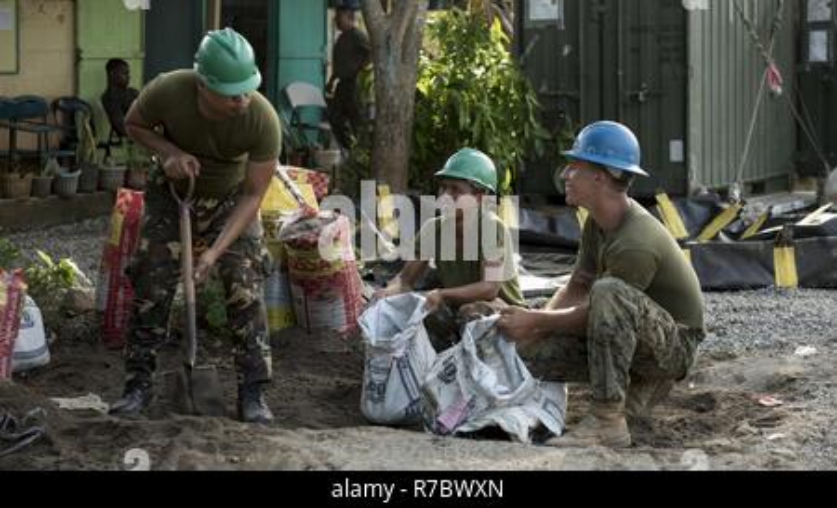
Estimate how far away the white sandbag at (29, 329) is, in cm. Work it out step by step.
Edges: (28, 295), (28, 370)
Physical span ≈ 37.6 cm
Span in pixels = 370 − 295 = 75 px
Focal length ≈ 3150 px
Distance from the camera = focal length × physical span / span in pixels = 3150 × 37.6 / 75 = 1579.2 cm
